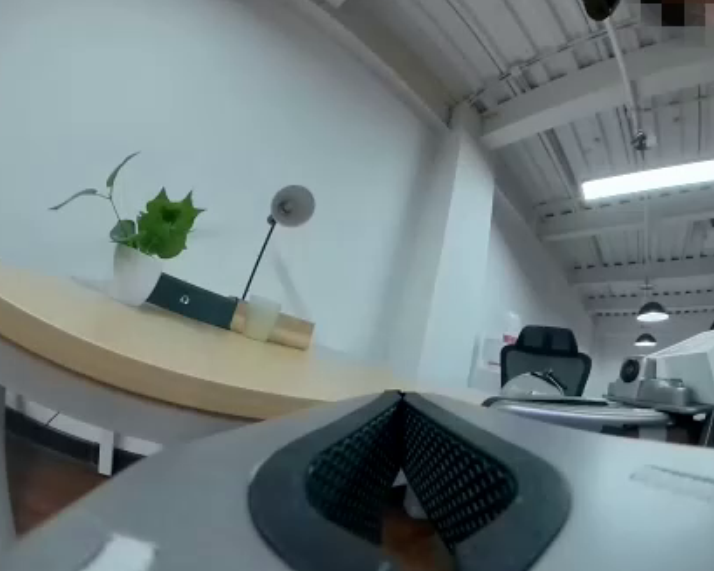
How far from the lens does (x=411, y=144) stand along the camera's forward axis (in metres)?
1.704

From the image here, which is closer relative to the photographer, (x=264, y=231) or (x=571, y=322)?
(x=264, y=231)

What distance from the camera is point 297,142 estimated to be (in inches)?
49.23

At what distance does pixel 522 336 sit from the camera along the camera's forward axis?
1.340 metres

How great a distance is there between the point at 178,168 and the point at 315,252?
0.723m

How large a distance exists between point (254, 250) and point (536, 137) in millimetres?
2567

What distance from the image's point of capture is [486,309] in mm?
2218

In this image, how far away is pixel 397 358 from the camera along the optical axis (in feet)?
4.773

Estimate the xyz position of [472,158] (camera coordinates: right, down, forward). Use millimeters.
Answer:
(864, -981, 1754)

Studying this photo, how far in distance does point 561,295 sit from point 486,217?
296.9 centimetres

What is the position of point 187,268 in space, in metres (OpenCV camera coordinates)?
(-0.693, -0.063, 1.005)

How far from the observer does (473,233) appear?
1694 mm

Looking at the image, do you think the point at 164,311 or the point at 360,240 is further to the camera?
the point at 360,240

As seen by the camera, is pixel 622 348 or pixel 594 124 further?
pixel 622 348

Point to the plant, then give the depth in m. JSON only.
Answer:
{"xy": [152, 243], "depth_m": 0.396}

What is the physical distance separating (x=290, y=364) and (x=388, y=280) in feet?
3.868

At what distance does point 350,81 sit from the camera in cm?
141.8

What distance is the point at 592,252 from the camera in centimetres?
317.3
